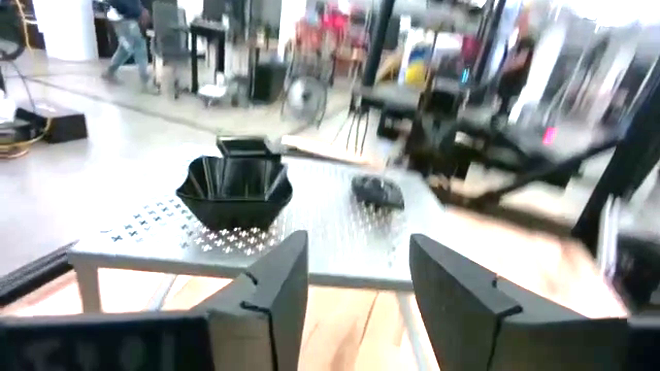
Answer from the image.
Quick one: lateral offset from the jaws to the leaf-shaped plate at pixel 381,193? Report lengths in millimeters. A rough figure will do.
45 millimeters right to line up with the leaf-shaped plate at pixel 381,193.
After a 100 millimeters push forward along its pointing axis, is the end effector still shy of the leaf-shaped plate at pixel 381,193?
yep
